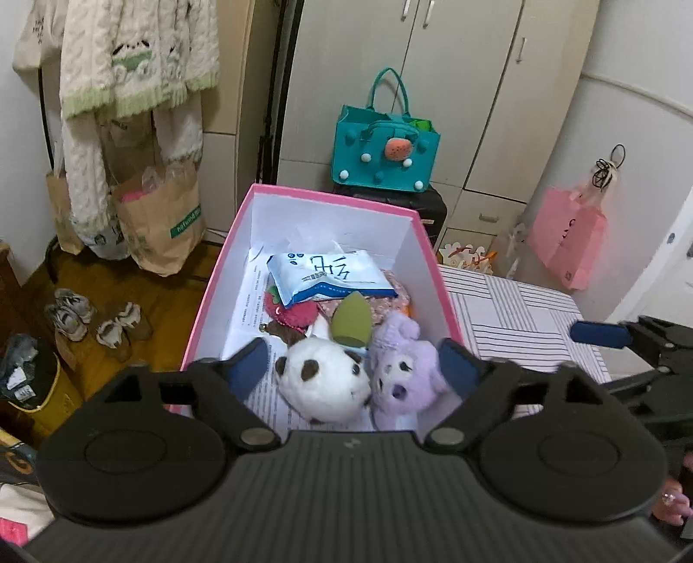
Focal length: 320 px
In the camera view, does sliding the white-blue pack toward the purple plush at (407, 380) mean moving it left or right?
right
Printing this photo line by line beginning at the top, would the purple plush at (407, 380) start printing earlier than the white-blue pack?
no
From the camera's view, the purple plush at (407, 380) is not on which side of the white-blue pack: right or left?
left
